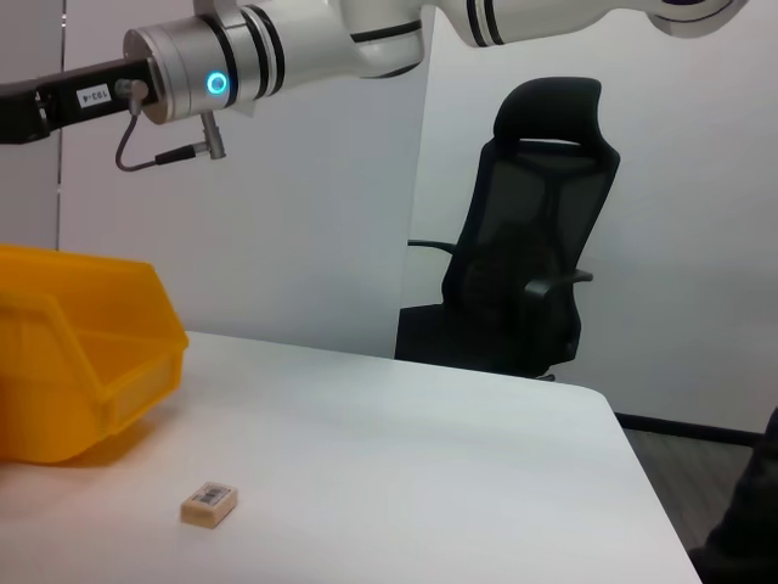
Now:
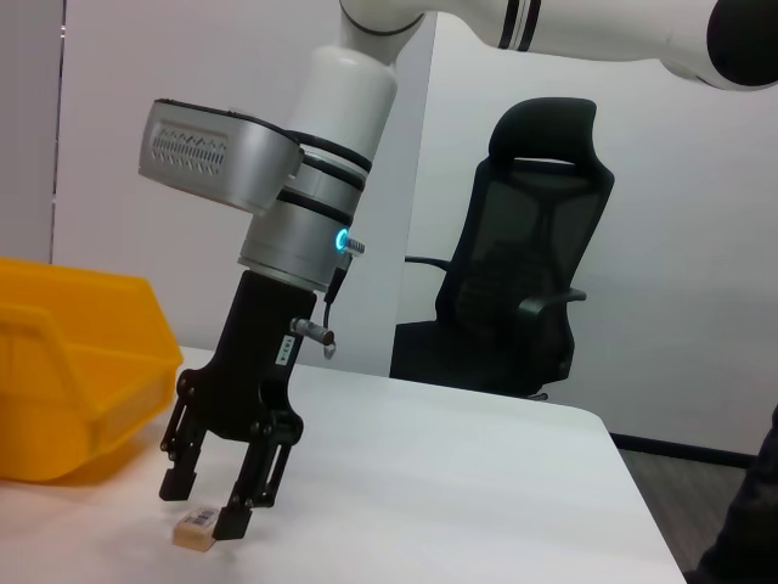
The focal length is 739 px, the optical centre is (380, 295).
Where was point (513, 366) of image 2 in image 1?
[519, 348]
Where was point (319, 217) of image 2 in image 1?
moved
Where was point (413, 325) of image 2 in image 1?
[419, 309]
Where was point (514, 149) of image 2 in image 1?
[519, 129]
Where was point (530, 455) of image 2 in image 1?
[532, 433]
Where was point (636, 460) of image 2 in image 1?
[644, 441]
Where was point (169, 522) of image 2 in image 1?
[177, 500]
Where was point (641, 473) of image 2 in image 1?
[649, 454]
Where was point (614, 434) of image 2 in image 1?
[620, 414]
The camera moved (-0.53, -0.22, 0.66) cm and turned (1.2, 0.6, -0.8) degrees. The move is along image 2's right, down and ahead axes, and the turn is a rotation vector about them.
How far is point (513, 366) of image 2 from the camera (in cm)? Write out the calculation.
Same point in image 1: (519, 348)
Lens distortion: small
Corrected for the turn = (519, 348) rotated by (-1.2, -0.6, 0.8) degrees = (510, 365)
Shift in x = 510 − 513 = -3 px, too small to triangulate
Depth ≈ 191.9 cm
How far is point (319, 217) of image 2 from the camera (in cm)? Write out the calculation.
Same point in image 1: it moved, so can't triangulate
Depth ≈ 41.6 cm
